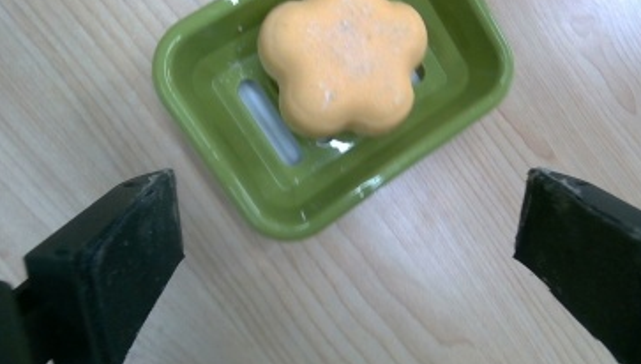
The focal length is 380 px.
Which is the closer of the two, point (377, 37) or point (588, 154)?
point (377, 37)

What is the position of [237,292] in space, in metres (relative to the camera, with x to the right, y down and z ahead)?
(-0.037, 0.050, 0.175)

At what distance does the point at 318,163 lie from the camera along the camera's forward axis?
157mm

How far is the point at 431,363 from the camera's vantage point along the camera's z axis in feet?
0.63

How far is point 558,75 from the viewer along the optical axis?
19.5 cm

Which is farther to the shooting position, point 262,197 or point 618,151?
point 618,151

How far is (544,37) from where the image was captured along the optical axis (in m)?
0.19

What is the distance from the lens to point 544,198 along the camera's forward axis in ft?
0.28

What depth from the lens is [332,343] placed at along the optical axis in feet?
0.60

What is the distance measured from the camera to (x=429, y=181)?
0.19 m

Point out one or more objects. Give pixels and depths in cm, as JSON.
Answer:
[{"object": "orange flower-shaped soap", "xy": [343, 50], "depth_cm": 12.4}, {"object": "green soap dish", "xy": [211, 87], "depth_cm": 14.9}]

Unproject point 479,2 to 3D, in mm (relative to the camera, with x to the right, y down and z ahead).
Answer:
(57, -64, 135)

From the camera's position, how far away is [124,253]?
0.07 meters

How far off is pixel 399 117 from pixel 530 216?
5.5cm

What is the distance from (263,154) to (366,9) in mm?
66

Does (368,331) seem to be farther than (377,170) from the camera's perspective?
Yes

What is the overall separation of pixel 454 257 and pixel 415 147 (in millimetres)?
82
